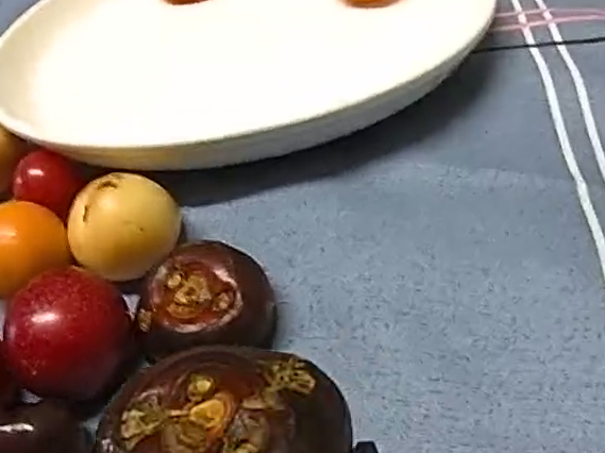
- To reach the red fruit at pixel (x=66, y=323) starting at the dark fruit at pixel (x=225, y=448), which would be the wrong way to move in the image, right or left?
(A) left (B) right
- (B)
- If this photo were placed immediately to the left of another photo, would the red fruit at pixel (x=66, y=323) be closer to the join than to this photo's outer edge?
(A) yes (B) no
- (B)
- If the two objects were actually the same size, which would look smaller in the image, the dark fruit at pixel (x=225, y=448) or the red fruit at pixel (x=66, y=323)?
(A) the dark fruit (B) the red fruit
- (B)
